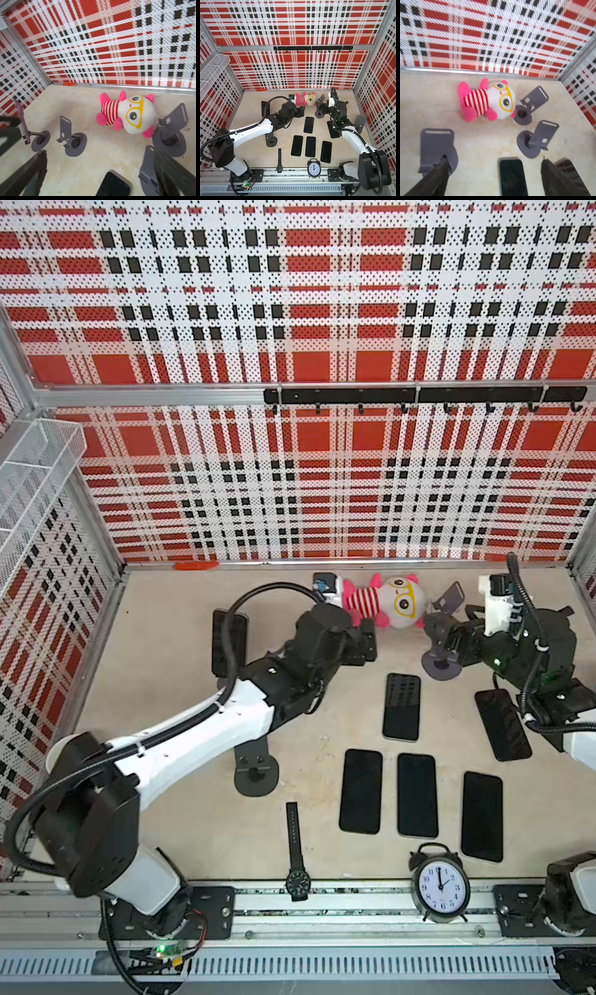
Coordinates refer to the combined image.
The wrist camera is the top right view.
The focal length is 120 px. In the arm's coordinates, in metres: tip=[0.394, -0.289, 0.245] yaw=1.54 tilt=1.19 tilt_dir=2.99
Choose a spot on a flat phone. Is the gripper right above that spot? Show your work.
Flat phone: pixel (513, 180)
Going straight down, the gripper lands at: (465, 193)
Gap right in the image ≈ 0.119 m
Gap up in the image ≈ 0.025 m
Image right, in the arm's axes = (cos(yaw), sin(yaw)) = (cos(1.54), sin(1.54)) = (0.031, 1.000)
Image up, in the arm's axes = (-sin(yaw), cos(yaw)) = (-1.000, 0.031)
Move = gap right × image right + gap up × image up = 0.119 × (0.031, 1.000) + 0.025 × (-1.000, 0.031) = (-0.021, 0.120) m
Target = tip + move = (0.394, -0.289) + (-0.021, 0.120) = (0.373, -0.169) m
Distance to move = √((-0.021)² + 0.120²) = 0.122 m
Lined up (within 0.02 m)? 0.122 ≥ 0.02, so no
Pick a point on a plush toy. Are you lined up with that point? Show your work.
Plush toy: pixel (488, 101)
Going straight down, the gripper lands at: (465, 193)
Gap right in the image ≈ 0.031 m
Gap up in the image ≈ 0.205 m
Image right, in the arm's axes = (cos(yaw), sin(yaw)) = (cos(1.54), sin(1.54)) = (0.031, 1.000)
Image up, in the arm's axes = (-sin(yaw), cos(yaw)) = (-1.000, 0.031)
Move = gap right × image right + gap up × image up = 0.031 × (0.031, 1.000) + 0.205 × (-1.000, 0.031) = (-0.204, 0.037) m
Target = tip + move = (0.394, -0.289) + (-0.204, 0.037) = (0.190, -0.252) m
Distance to move = √((-0.204)² + 0.037²) = 0.207 m
Lined up (within 0.02 m)? 0.207 ≥ 0.02, so no
